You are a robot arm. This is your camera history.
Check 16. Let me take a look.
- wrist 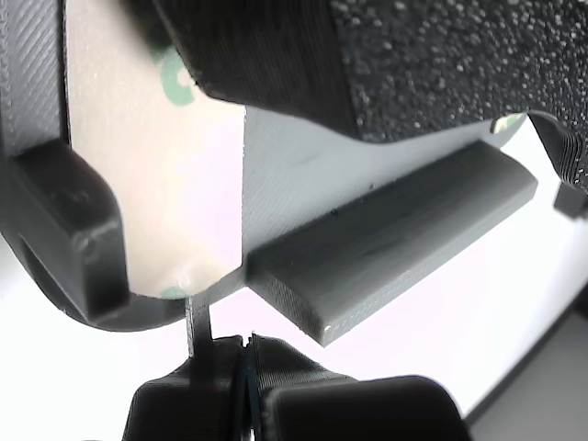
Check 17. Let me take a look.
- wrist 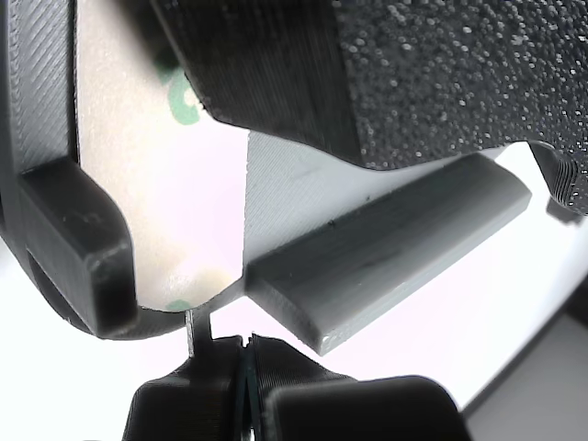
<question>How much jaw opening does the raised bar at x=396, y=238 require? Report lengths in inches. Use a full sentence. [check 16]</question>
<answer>The estimated width of the raised bar at x=396, y=238 is 0.9 in.</answer>
